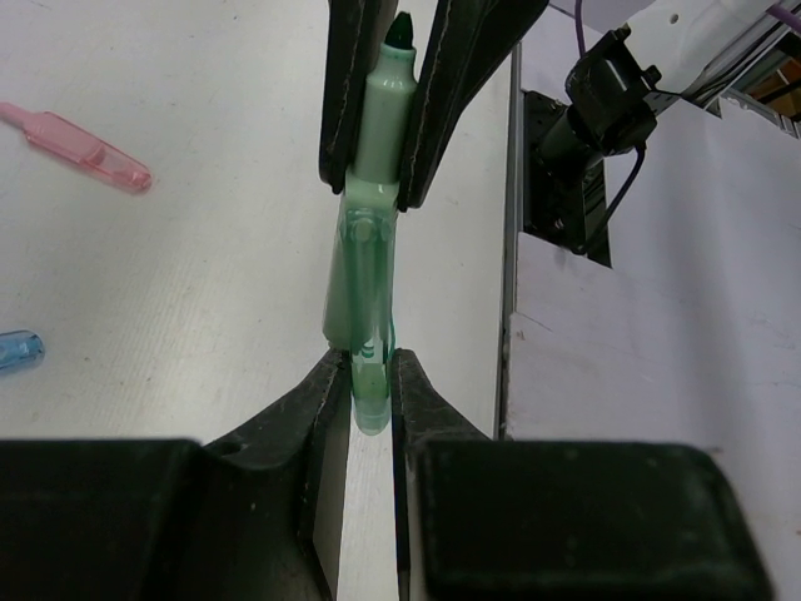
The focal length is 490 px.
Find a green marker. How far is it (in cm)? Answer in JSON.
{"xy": [361, 269], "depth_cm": 11.0}
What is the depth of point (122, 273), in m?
0.334
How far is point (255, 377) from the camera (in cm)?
34.0
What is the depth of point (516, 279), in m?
0.458
